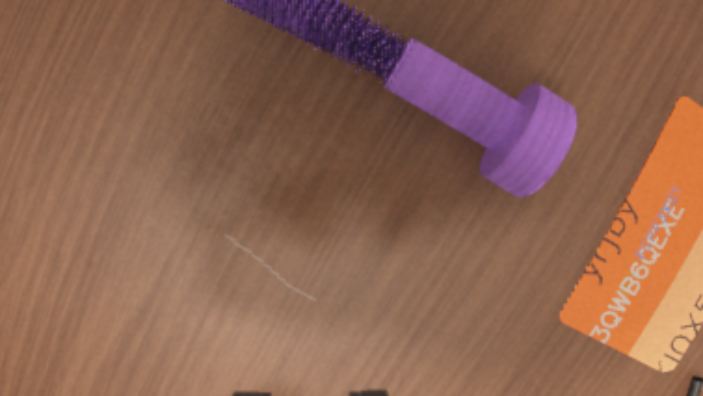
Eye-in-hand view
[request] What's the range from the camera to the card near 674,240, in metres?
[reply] 0.182 metres.
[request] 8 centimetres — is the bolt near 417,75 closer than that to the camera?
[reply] Nope.
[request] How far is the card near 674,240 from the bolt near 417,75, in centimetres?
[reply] 10.6 centimetres.
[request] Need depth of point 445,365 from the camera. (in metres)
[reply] 0.192 metres.
